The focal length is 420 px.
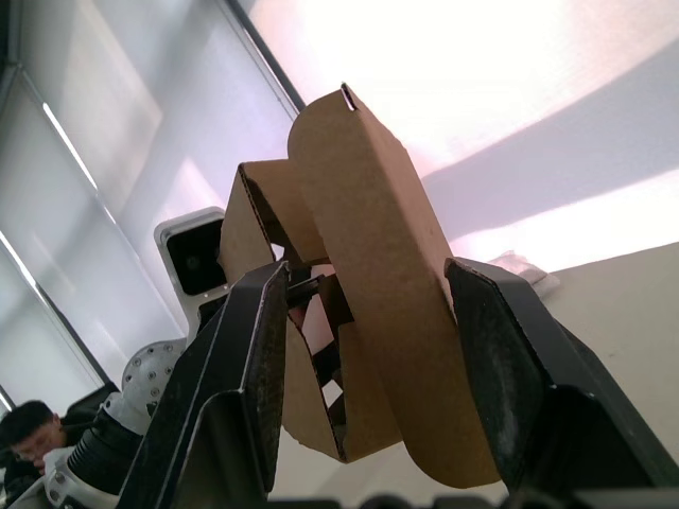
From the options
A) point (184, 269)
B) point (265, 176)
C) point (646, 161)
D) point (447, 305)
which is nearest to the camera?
point (447, 305)

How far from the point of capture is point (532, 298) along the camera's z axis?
7.2 cm

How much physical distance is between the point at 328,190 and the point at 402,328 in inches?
1.47

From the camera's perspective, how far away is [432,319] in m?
0.094

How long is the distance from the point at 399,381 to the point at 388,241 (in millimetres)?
33

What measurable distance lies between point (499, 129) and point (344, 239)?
0.813 metres

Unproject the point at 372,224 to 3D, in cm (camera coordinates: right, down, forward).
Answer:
(0.8, -0.7, 9.9)

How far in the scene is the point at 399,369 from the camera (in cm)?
9.6

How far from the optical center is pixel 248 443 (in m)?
0.064

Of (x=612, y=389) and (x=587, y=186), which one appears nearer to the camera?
(x=612, y=389)

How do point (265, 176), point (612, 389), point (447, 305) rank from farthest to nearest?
point (265, 176) → point (447, 305) → point (612, 389)

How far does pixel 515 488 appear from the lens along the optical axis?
67mm

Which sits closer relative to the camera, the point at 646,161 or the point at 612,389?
the point at 612,389

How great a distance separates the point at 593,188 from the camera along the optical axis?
2.415 feet

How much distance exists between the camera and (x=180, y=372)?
6.4 centimetres

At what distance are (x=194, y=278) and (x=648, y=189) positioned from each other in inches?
28.77

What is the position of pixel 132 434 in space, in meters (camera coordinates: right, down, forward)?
(-0.138, 0.121, 0.272)

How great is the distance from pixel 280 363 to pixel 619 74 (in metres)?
0.762

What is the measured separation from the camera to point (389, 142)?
0.397 feet

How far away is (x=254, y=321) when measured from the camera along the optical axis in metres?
0.071

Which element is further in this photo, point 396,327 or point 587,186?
point 587,186

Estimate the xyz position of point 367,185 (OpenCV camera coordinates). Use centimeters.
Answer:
(0.7, -1.6, 9.9)
